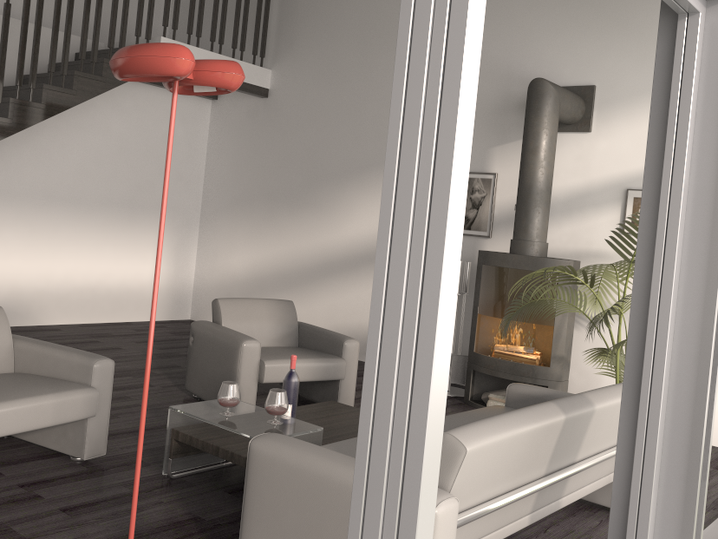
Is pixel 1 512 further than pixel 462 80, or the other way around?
pixel 1 512

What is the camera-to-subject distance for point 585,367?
6246mm

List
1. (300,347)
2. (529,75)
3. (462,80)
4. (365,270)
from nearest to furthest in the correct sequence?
(462,80), (300,347), (529,75), (365,270)

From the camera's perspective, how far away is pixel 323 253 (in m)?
8.08

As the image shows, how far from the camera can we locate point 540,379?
18.9 ft

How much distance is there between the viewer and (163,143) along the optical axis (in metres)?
8.84

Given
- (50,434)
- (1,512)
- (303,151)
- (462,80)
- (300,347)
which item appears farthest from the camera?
(303,151)

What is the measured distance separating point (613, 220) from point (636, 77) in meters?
1.15

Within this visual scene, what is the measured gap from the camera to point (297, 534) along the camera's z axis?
266cm

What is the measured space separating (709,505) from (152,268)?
6488 mm

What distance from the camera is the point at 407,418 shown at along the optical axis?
1.39 meters

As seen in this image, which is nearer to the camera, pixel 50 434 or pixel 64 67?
pixel 50 434

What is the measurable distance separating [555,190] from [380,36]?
254 cm

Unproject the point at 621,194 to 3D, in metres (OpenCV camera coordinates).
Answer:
(2.09, -0.59, 6.07)

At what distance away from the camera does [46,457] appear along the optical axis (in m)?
4.00

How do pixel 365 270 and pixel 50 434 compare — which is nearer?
pixel 50 434

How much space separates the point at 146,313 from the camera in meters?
8.95

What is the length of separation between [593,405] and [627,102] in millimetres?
3602

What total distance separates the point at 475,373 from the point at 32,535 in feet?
13.0

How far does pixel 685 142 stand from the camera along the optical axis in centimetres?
256

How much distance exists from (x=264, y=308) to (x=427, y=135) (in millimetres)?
4513

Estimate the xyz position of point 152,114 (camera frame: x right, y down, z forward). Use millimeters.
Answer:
(-2345, -1761, 8674)

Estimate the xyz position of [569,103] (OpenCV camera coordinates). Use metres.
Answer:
(1.67, -1.31, 6.00)
